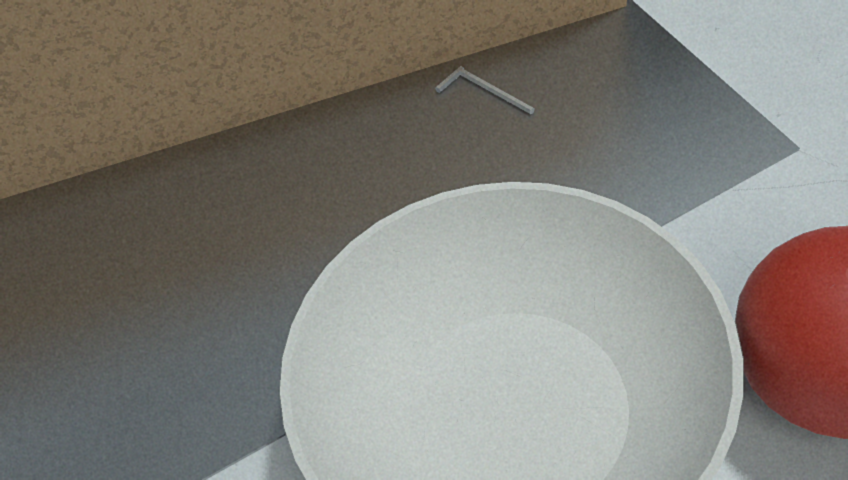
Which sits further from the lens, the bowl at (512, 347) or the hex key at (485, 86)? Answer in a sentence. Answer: Of the two, the hex key at (485, 86) and the bowl at (512, 347), the farther is the hex key.
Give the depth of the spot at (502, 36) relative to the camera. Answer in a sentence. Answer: The camera is separated from the spot at (502, 36) by 46.8 cm.
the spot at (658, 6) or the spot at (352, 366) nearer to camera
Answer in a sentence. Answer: Weighing the spot at (658, 6) against the spot at (352, 366) for camera distance, the nearer is the spot at (352, 366).
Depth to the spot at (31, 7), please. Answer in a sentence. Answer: The spot at (31, 7) sits 38.9 cm from the camera.
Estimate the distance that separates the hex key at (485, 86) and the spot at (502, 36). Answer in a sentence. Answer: Measured point to point, the hex key at (485, 86) and the spot at (502, 36) are 2.8 cm apart.
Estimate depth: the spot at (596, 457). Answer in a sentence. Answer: The camera is separated from the spot at (596, 457) by 34.5 cm.
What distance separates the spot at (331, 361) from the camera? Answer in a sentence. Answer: In camera coordinates, the spot at (331, 361) has a depth of 35.7 cm.
